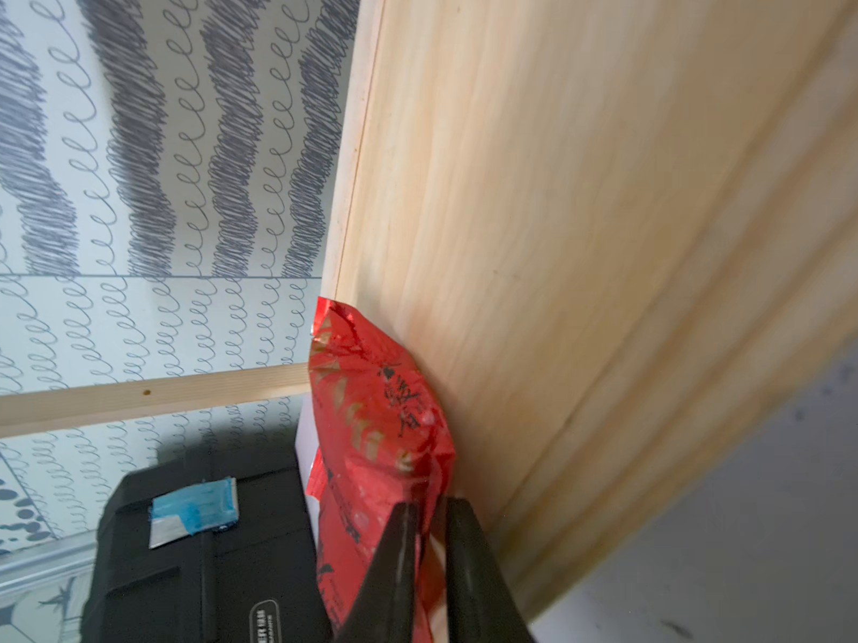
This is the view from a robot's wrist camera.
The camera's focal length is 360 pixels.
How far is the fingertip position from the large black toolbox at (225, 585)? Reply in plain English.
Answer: The gap from the gripper tips to the large black toolbox is around 32.9cm.
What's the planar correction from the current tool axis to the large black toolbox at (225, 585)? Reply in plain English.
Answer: To center the large black toolbox at (225, 585) on the tool axis, the gripper moves 17.7cm to the left and 25.1cm down.
